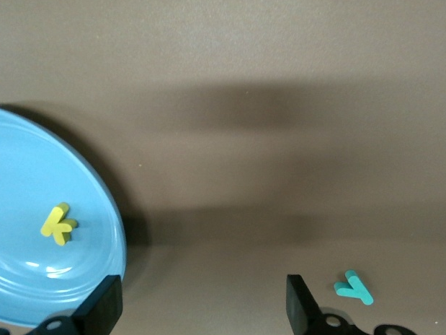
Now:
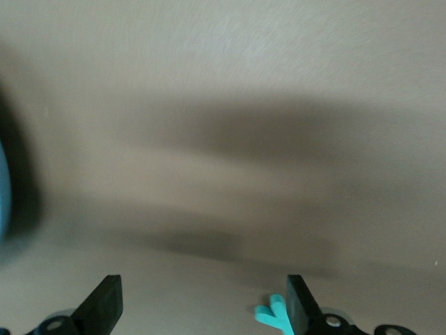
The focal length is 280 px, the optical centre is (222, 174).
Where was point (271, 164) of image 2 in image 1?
[329, 167]
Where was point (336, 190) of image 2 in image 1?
[386, 176]
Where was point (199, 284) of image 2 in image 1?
[284, 275]
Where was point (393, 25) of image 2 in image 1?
[412, 42]
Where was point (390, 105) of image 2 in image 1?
[419, 103]
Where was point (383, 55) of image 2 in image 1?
[407, 66]
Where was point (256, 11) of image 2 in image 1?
[300, 55]
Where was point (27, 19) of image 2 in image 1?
[118, 97]
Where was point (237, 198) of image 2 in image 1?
[306, 199]
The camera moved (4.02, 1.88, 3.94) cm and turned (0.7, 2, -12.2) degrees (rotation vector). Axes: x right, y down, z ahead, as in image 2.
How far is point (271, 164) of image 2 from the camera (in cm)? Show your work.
Same point in image 1: (329, 167)
Lens distortion: small
With the camera's turn undone = (329, 167) rotated by (-0.7, -2, 12.2) degrees = (317, 192)
Shift in x = 317 - 271 = 46 px
Pixels from centre = 317 - 222 = 95 px
Depth = (focal length * move right - pixels from centre * move ahead) / shift = (280 * 4.02 - 95 * 3.94) / 46 = (1125.6 - 374.3) / 46 = 751.3 / 46 = 16.3 cm
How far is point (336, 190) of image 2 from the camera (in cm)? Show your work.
Same point in image 1: (386, 176)
Lens distortion: small
With the camera's turn undone = (386, 176) rotated by (-0.7, -2, 12.2) degrees = (369, 212)
Shift in x = 369 - 336 = 33 px
Pixels from centre = 369 - 222 = 147 px
Depth = (focal length * move right - pixels from centre * move ahead) / shift = (280 * 4.02 - 147 * 3.94) / 33 = (1125.6 - 579.18) / 33 = 546.42 / 33 = 16.6 cm
